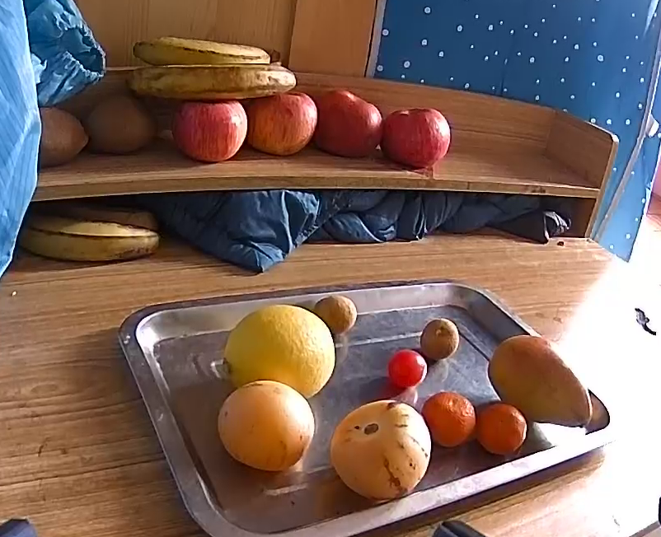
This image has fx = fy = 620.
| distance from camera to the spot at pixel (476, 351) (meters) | 0.453 |
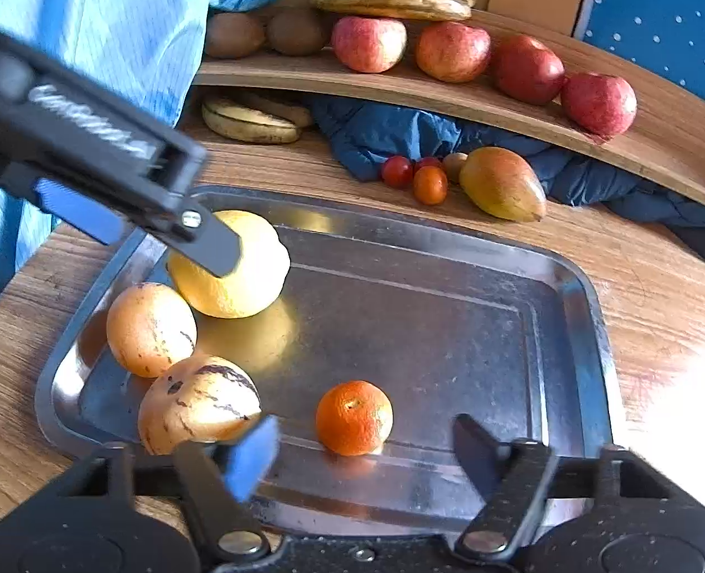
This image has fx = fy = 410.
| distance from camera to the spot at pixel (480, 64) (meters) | 0.319 |
